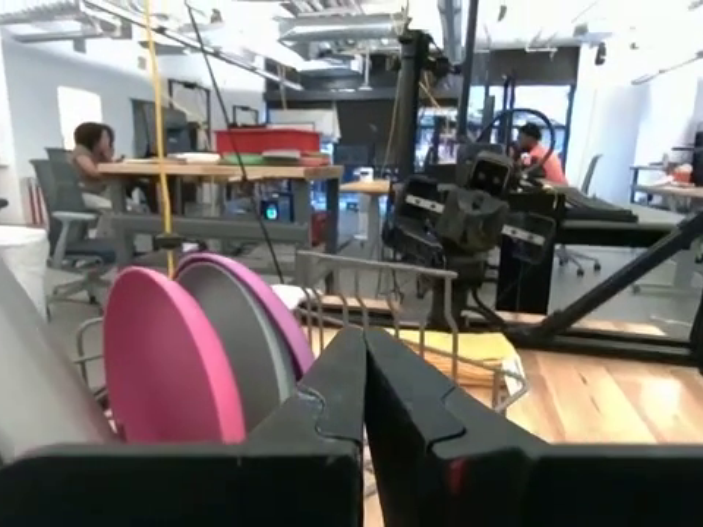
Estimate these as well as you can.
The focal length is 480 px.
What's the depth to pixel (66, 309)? Roughly 3237 millimetres
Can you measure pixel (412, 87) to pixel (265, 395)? Roughly 1157 millimetres
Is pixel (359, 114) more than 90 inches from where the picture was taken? Yes
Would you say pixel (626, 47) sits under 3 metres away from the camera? No
